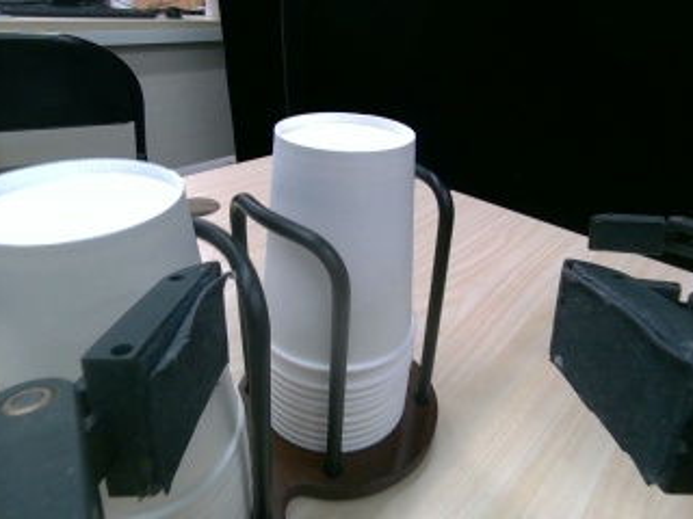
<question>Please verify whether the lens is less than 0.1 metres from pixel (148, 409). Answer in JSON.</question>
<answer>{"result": true}</answer>
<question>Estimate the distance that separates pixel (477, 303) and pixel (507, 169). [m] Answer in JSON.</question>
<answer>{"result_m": 0.873}</answer>
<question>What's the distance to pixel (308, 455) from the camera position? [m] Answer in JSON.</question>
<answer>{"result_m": 0.220}</answer>
